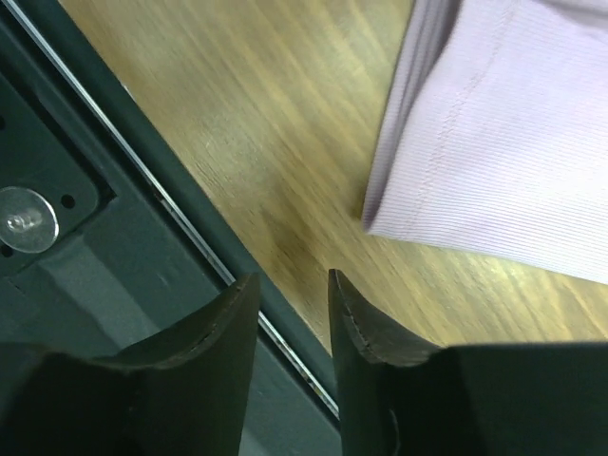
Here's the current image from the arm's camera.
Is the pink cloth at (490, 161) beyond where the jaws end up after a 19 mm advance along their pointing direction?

yes

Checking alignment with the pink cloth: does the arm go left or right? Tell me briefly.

The answer is right.

